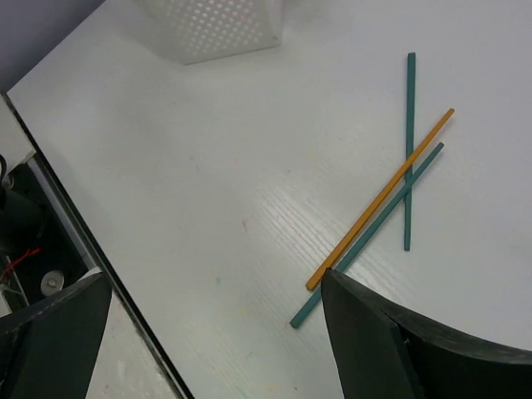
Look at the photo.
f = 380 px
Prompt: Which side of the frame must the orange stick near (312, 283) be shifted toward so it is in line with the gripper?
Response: left

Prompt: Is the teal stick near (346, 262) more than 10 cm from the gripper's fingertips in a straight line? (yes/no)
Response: Yes.

